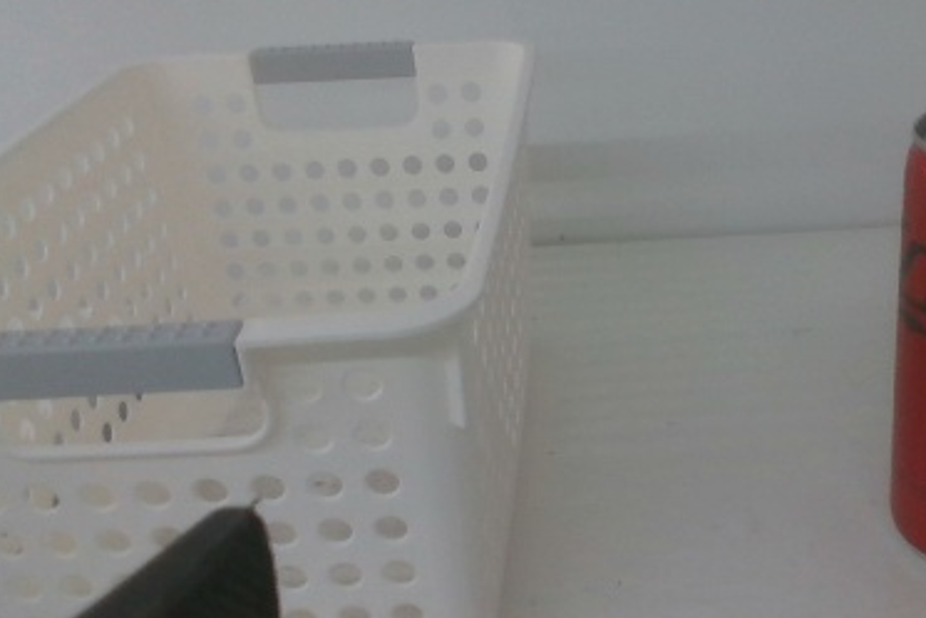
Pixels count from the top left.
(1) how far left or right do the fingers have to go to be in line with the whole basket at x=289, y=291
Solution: The left-right offset of the whole basket with respect to the end effector is 14.3 cm to the left.
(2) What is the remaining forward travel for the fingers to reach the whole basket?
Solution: The whole basket lies ahead of the gripper tips, along the gripper axis, by 39.9 cm.
